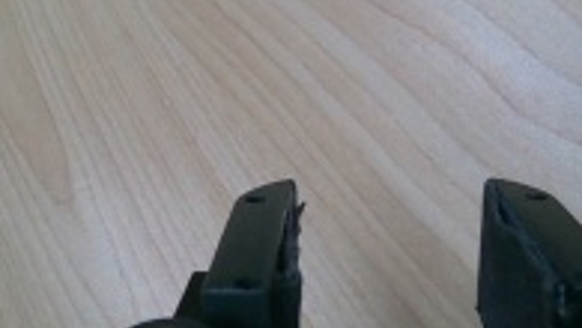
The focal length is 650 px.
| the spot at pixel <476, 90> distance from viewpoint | 16.0 cm |
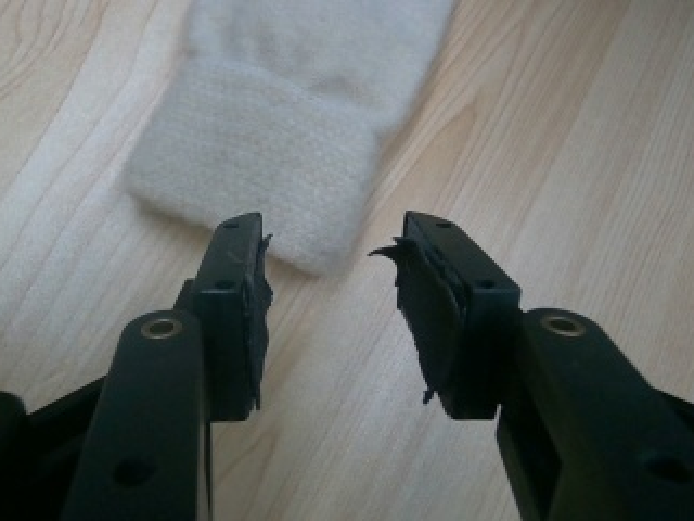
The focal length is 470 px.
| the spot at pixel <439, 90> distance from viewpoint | 18.9 cm |
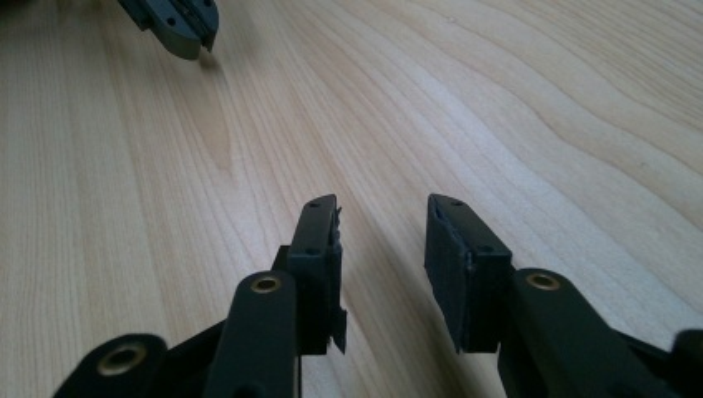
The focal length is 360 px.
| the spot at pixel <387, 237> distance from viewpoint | 11.7 cm |
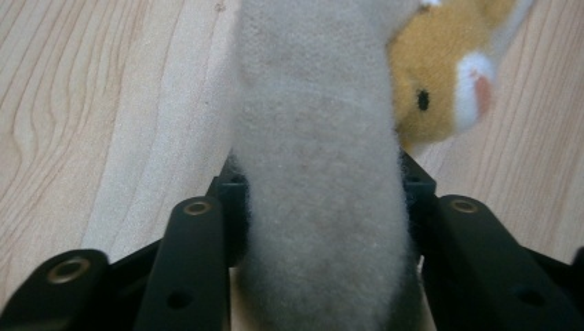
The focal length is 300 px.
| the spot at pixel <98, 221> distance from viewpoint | 10.7 cm |
